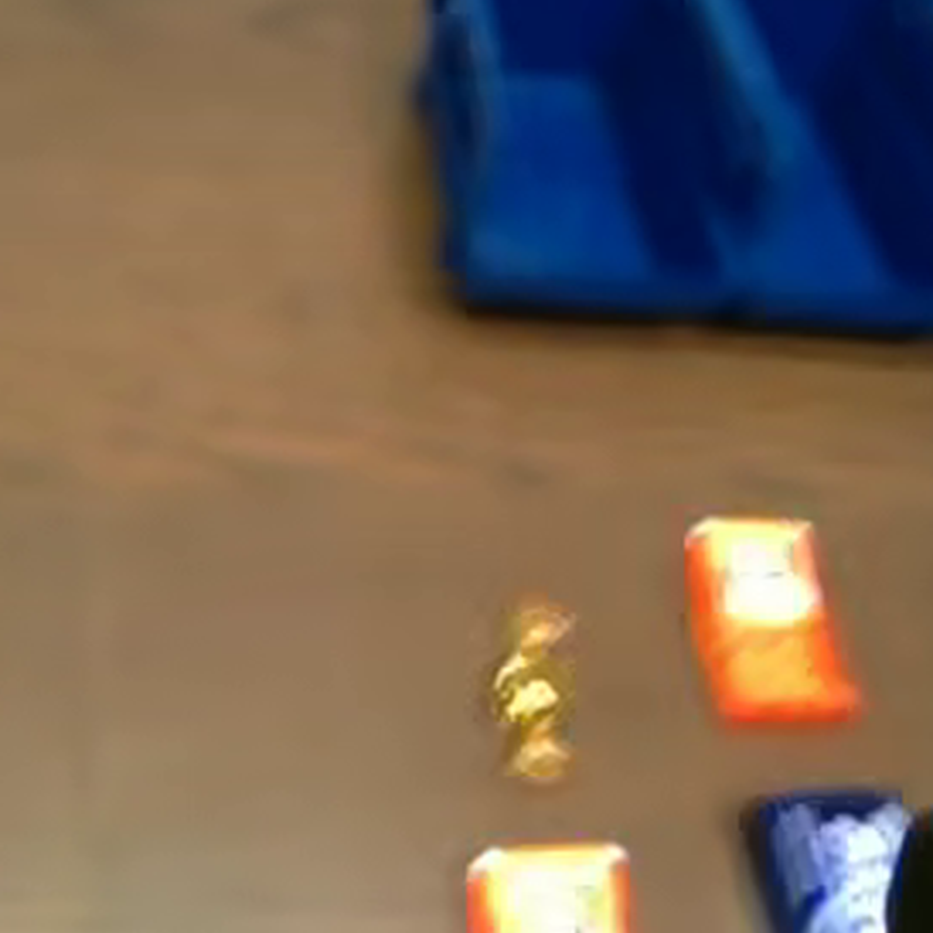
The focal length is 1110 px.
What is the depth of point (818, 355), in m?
0.418
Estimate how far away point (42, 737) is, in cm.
29.4
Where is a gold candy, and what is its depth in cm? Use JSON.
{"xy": [529, 689], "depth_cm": 31.8}
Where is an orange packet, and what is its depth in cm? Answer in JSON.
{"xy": [761, 635], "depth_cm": 33.5}
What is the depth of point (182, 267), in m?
0.403
